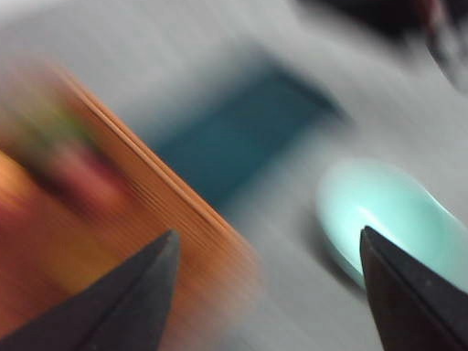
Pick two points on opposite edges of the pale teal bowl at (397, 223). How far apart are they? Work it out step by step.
Real span ≈ 16.8 cm
Edge pixels: (318, 223), (466, 228)
Apparent span = √((466 − 318)² + (228 − 223)²) = 148 px
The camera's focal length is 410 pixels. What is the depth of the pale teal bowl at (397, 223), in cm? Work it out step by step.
Distance from the camera = focal length × real span / apparent span = 410 × 16.8 / 148 = 46.5 cm
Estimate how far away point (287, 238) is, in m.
0.444
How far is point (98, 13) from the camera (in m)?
0.715
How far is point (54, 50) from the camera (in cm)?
63.7
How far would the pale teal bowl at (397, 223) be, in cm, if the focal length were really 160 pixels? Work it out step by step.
Distance from the camera = focal length × real span / apparent span = 160 × 16.8 / 148 = 18.2 cm
